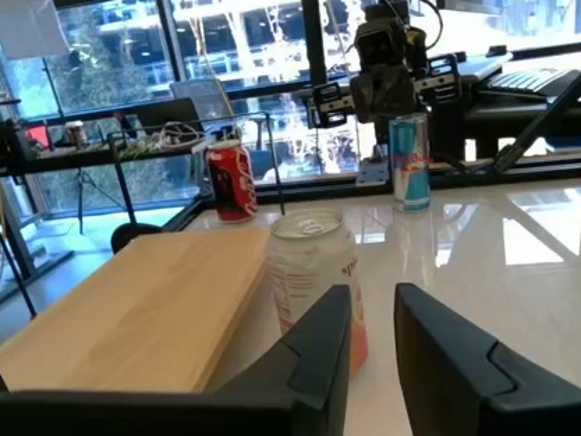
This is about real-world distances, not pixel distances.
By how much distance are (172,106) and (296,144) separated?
2.904 feet

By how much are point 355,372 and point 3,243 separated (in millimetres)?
3001

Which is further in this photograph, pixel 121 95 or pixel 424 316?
pixel 121 95

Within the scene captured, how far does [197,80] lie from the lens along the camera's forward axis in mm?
2604

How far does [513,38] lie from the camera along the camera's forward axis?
292.6 centimetres

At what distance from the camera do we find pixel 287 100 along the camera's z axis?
3.201m

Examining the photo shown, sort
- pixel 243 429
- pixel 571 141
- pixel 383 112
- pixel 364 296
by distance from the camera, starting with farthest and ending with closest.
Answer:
pixel 571 141, pixel 383 112, pixel 364 296, pixel 243 429

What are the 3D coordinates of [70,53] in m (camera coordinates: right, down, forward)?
(-1.533, -1.147, 3.246)

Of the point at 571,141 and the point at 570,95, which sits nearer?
the point at 570,95

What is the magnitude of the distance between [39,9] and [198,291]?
334.9 cm

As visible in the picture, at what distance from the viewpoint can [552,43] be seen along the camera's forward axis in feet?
9.507

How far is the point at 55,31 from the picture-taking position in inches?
121.01

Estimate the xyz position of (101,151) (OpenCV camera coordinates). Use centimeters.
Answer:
(-90.3, -31.9, 221.3)

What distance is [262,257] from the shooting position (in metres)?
0.463

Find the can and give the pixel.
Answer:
(316, 286)

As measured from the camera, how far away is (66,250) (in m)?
3.254

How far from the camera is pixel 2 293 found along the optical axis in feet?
8.845

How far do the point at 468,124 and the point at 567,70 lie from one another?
0.440 meters
